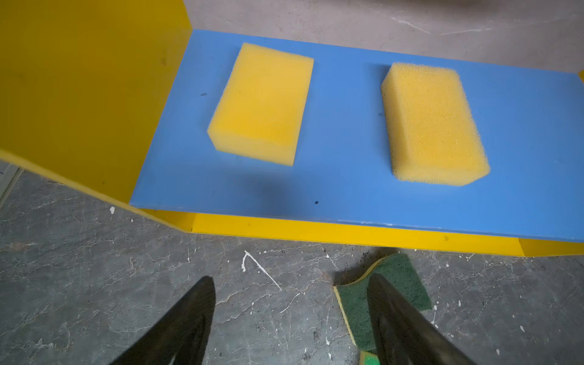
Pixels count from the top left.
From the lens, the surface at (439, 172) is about 174 millimeters away.
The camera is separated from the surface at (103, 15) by 127 millimeters.
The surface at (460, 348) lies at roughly 262 millimeters from the camera.
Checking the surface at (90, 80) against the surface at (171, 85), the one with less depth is the surface at (90, 80).
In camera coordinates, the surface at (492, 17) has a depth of 385 millimeters.
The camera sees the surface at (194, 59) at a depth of 225 millimeters.
